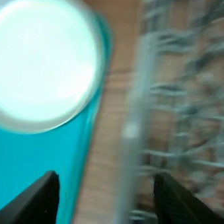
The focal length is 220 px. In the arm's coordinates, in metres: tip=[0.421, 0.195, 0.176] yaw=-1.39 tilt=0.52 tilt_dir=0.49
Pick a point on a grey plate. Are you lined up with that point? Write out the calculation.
Grey plate: pixel (32, 65)
Where the gripper would land: (127, 147)
Error right in the picture: about -0.134 m
Error up in the picture: about 0.099 m
Picture right, in the arm's axes = (cos(yaw), sin(yaw)) = (cos(-1.39), sin(-1.39)) = (0.180, -0.984)
Picture up, in the arm's axes = (-sin(yaw), cos(yaw)) = (0.984, 0.180)
Move = error right * picture right + error up * picture up = -0.134 * (0.180, -0.984) + 0.099 * (0.984, 0.180) = (0.073, 0.150) m
Target = tip + move = (0.421, 0.195) + (0.073, 0.150) = (0.494, 0.345) m
Distance to move = sqrt(0.073^2 + 0.150^2) = 0.167 m
Lined up (within 0.02 m)? 0.167 >= 0.02, so no
